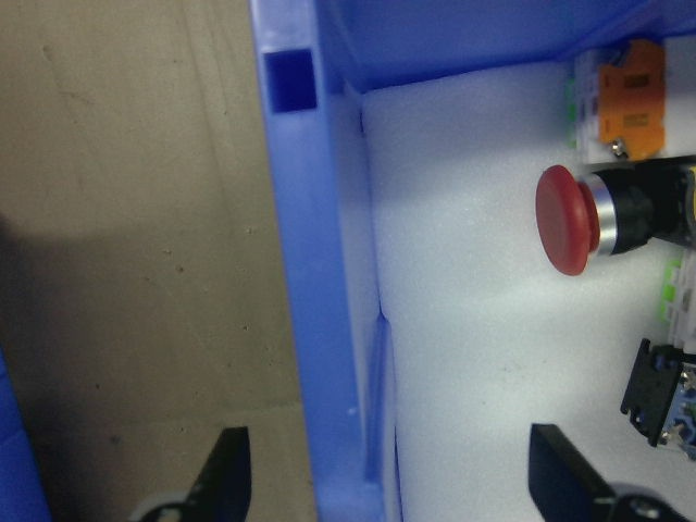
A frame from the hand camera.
**How much distance separates the camera from the red mushroom button at pixel x=576, y=221 in centimeters? Roughly is fine. Use a full sentence.**
The depth at the red mushroom button at pixel x=576, y=221 is 16 centimeters.

**Need the camera-distance difference: point x=455, y=425 minus point x=671, y=235. [centimeters] Roughly is fine. Use a full sentence.**
The distance from the camera to point x=455, y=425 exceeds that to point x=671, y=235 by 5 centimeters.

**From where this photo was taken, how far away is point x=100, y=15 in centimeters? Roughly is fine. Use a full sentence.**
From where the picture was taken, point x=100, y=15 is about 22 centimeters away.

**point x=485, y=195 further from lens than point x=3, y=250
(yes/no)**
no

**distance camera point x=221, y=265
[centimeters] Roughly is fine. Use a full sentence.**
Looking through the camera, point x=221, y=265 is about 24 centimeters away.

**please estimate depth for point x=241, y=144
[centimeters] Roughly is fine. Use a full sentence.**
Point x=241, y=144 lies at roughly 23 centimeters from the camera.

